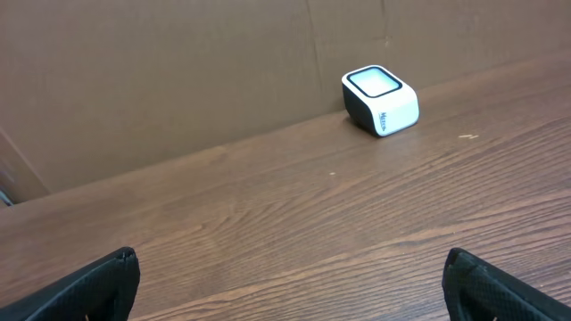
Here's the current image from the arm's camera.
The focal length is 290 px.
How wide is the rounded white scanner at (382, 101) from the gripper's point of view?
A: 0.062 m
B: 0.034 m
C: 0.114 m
C
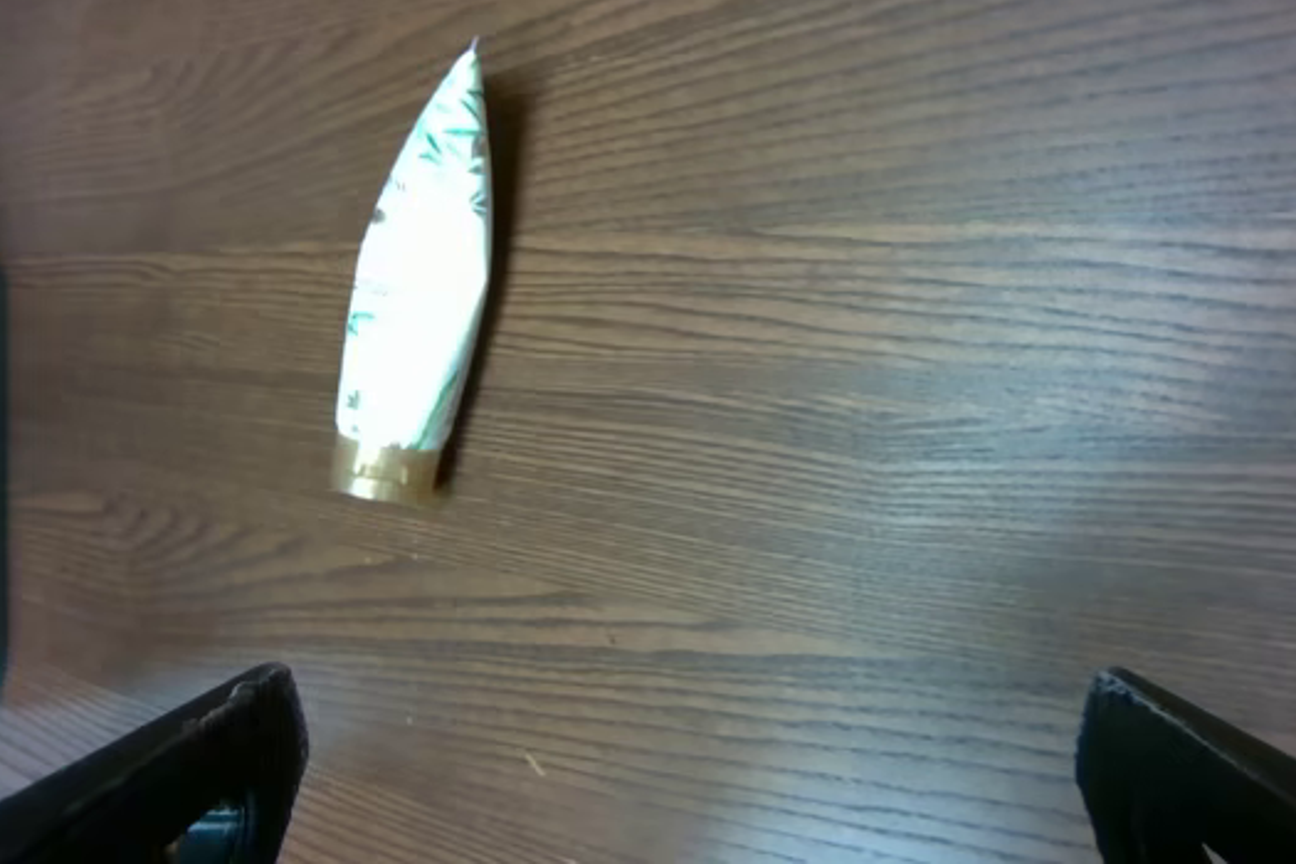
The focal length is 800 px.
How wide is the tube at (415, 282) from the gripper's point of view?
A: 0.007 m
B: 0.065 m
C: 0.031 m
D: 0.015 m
B
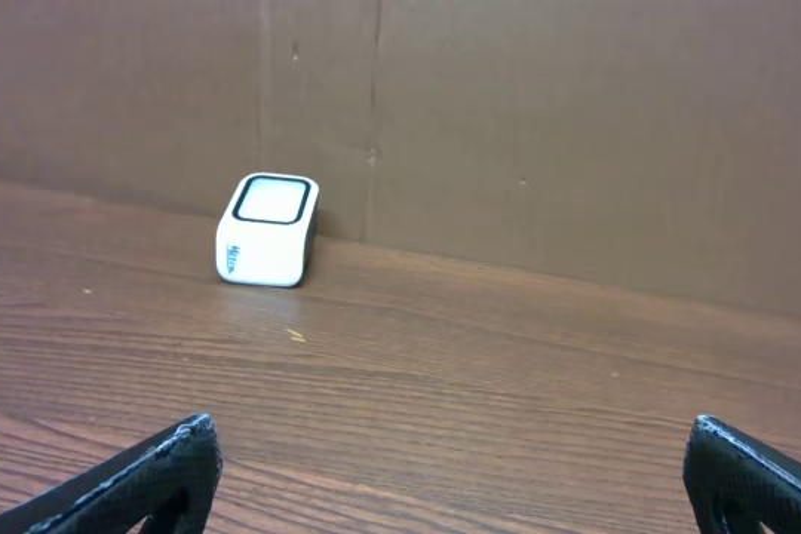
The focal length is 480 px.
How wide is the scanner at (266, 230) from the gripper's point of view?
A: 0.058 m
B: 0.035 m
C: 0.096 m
C
